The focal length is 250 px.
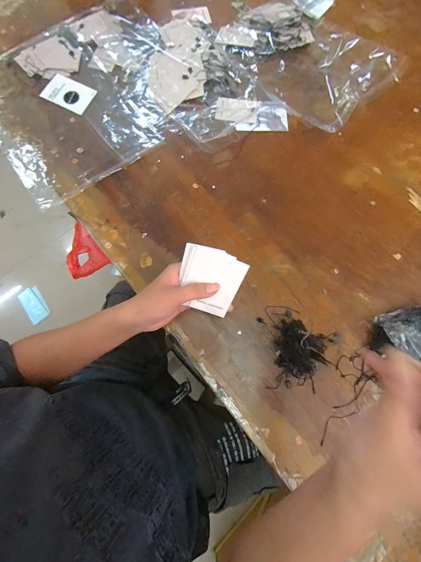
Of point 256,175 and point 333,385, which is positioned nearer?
point 333,385

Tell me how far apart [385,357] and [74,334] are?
1.143 ft

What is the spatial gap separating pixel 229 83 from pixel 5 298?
1.328 m

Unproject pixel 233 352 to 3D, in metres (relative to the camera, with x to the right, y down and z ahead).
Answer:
(0.035, 0.109, 0.376)

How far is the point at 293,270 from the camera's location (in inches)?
16.23

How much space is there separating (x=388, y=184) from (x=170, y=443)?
1.891 feet

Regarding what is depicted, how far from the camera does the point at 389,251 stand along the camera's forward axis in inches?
16.61

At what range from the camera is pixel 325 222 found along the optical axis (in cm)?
43.4

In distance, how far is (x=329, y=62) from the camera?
0.497 metres

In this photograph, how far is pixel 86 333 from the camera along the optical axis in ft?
1.088

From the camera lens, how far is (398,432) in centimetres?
16.7

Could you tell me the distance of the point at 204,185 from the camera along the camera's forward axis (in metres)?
0.447

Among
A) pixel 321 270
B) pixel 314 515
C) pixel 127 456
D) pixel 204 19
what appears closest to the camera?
pixel 314 515

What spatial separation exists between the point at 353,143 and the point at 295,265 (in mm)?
274

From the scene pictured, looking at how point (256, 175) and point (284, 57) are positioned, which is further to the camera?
point (284, 57)

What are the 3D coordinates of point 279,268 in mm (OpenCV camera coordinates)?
(115, -20, 412)

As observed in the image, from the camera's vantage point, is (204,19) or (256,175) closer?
(256,175)

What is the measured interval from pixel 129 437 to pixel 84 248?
56.1 cm

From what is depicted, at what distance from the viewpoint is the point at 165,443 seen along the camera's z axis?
0.363 metres

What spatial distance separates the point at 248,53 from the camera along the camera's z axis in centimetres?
49.2

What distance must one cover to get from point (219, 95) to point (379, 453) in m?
0.577

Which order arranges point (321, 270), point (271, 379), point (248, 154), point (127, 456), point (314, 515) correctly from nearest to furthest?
point (314, 515)
point (127, 456)
point (271, 379)
point (321, 270)
point (248, 154)

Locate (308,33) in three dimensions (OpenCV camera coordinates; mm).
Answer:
(202, -511, 509)
